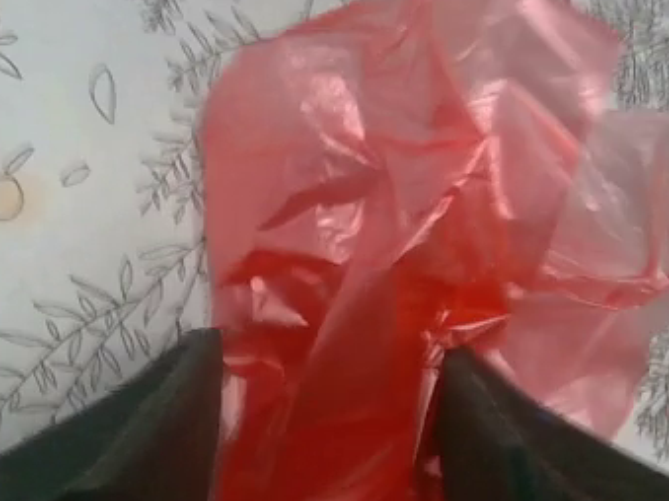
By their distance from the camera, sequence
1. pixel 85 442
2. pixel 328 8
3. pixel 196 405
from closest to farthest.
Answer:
pixel 85 442
pixel 196 405
pixel 328 8

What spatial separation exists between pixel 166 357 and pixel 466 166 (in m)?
0.060

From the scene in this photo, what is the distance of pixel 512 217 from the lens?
0.442 ft

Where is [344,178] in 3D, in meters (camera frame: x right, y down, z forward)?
(0.002, -0.012, 0.135)

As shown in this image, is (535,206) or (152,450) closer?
(152,450)

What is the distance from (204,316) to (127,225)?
0.078ft

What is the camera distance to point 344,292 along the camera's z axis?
0.133m

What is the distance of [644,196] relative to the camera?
5.65 inches

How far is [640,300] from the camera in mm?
141

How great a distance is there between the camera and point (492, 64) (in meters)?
0.137

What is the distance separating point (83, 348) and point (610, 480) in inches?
4.09

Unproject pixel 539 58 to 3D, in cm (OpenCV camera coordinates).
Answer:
(3.7, -3.5, 13.9)

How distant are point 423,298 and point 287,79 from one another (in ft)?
0.152

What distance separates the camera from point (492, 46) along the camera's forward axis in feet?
0.451

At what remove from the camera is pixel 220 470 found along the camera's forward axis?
0.140m

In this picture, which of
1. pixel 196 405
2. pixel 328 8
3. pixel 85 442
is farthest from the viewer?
pixel 328 8

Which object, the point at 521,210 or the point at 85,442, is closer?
the point at 85,442

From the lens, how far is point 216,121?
0.158 meters

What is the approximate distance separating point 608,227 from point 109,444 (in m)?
0.095

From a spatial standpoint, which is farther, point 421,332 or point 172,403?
point 421,332

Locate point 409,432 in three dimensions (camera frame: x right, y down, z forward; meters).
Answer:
(0.013, 0.031, 0.132)

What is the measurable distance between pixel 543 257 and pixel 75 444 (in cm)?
8.4

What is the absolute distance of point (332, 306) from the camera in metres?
0.133
